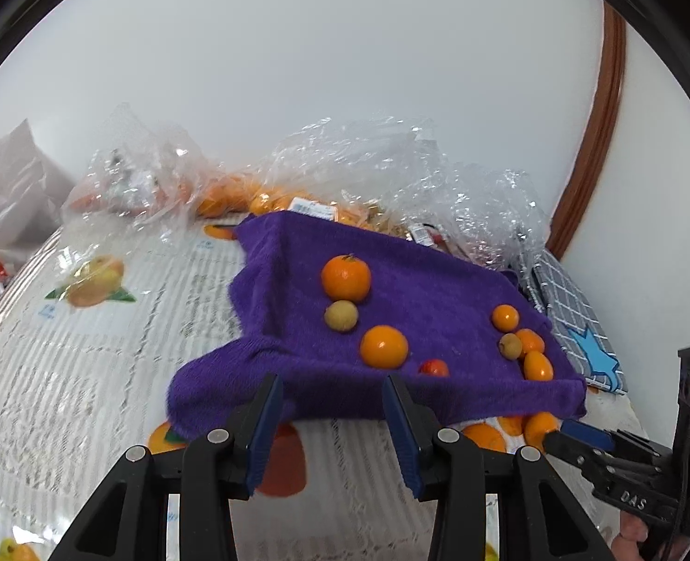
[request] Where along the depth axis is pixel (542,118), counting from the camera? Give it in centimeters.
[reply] About 45.1 cm.
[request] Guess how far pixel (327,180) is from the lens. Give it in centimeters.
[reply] About 38.1 cm.
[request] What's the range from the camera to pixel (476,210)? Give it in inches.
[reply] About 16.5 in.
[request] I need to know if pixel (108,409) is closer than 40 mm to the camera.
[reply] No.
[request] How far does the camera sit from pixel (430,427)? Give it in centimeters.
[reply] About 8.0 cm.
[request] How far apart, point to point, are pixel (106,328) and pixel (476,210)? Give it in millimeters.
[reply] About 487 mm.
